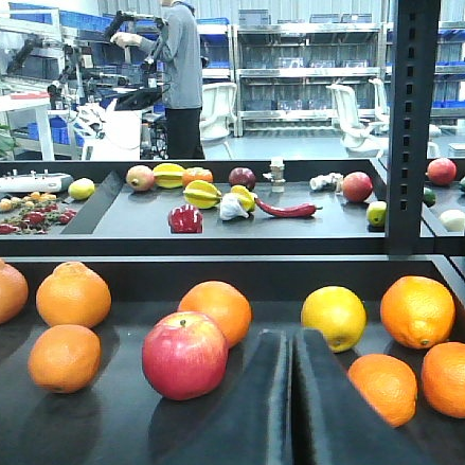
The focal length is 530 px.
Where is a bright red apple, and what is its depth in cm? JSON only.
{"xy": [183, 355], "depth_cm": 55.7}
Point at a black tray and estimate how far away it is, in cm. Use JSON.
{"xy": [109, 444], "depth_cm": 52.3}
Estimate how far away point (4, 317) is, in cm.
75.2
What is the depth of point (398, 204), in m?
0.814
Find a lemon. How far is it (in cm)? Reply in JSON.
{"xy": [334, 318], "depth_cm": 64.8}
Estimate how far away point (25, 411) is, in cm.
57.3
